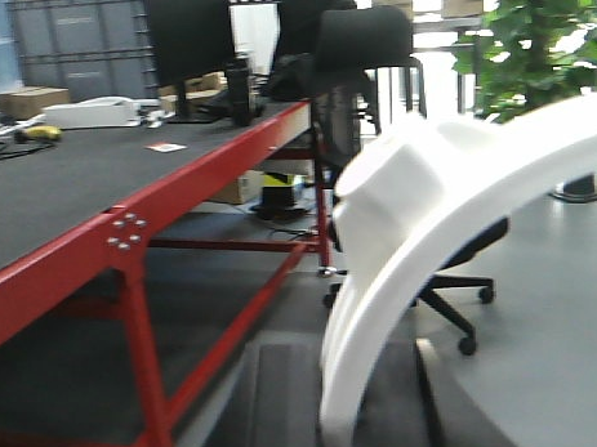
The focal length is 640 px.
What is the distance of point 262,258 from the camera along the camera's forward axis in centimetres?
288.4

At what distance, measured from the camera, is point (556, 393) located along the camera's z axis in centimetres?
177.5

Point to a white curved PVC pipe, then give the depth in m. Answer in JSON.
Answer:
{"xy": [440, 199], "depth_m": 0.085}

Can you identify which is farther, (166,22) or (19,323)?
(166,22)

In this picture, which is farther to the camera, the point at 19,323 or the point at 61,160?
the point at 61,160

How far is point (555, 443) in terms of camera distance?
5.235 ft

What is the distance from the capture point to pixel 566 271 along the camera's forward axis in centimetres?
244.4

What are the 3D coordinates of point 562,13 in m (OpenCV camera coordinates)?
(1.218, -0.971, 2.880)

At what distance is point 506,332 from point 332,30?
3.842ft

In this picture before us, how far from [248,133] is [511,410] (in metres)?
1.102

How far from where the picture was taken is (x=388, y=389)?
94 millimetres

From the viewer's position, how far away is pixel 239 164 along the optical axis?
186.2 centimetres

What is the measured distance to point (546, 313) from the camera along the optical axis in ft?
7.126

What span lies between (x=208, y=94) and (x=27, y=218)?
1.238m

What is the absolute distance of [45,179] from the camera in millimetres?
1635

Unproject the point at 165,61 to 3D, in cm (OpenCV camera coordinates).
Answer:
(-40.7, -50.0, 198.5)

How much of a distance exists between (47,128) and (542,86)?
7.102ft
